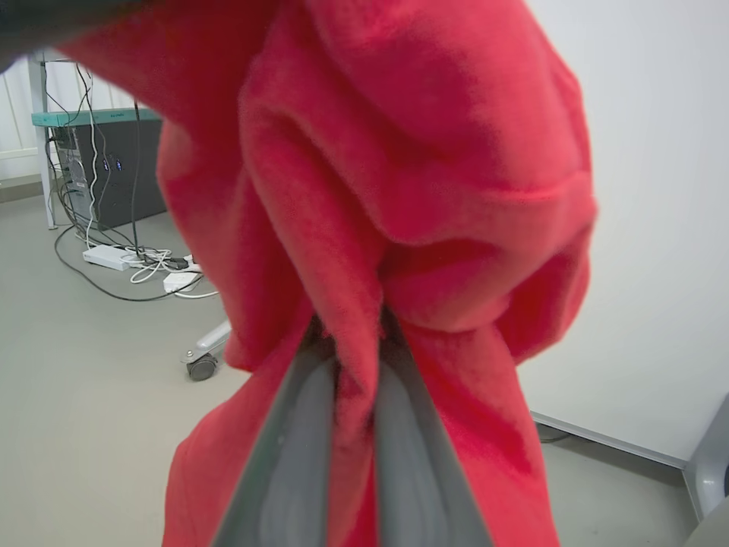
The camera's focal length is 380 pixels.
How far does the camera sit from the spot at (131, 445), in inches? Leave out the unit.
26.3
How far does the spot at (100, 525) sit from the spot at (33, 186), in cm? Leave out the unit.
240.7
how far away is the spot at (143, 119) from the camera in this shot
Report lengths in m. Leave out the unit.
1.616
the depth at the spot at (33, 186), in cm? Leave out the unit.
211.6
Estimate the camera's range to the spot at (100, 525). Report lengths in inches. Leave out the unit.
21.2
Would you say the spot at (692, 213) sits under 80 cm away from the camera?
Yes.
